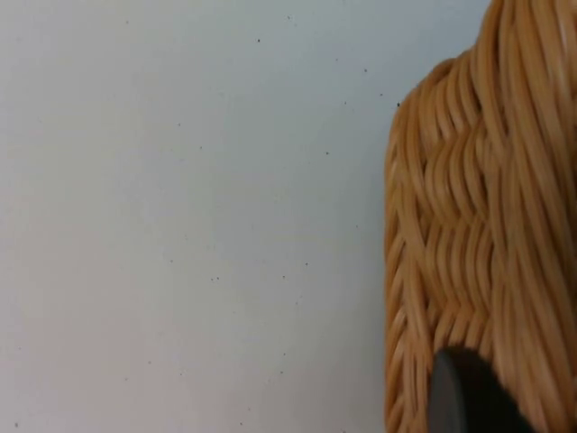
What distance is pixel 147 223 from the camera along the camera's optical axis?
0.218 meters

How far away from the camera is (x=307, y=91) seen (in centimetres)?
26.7

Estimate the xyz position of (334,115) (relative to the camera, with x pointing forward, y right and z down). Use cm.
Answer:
(27.2, 2.1, -5.5)

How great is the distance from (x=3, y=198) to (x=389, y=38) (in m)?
0.209

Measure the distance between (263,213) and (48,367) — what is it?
10.4cm

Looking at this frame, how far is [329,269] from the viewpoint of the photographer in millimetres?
255

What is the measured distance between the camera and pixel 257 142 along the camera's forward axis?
0.814 ft

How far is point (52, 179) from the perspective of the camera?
202 millimetres

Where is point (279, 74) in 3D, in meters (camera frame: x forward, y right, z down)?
(0.260, -0.006, -0.071)

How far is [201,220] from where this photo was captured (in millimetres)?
229

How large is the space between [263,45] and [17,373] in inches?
6.69

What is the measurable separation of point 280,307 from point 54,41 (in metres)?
0.137

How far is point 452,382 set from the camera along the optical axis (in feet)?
0.337

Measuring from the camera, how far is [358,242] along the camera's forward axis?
26.5 cm

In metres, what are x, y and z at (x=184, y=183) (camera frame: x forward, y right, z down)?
(0.228, -0.044, -0.018)

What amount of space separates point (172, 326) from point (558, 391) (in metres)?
0.147

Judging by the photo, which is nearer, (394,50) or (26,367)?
(26,367)

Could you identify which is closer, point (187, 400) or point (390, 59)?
point (187, 400)

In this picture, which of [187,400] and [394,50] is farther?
[394,50]

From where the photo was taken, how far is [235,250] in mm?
235

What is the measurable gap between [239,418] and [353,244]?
94mm
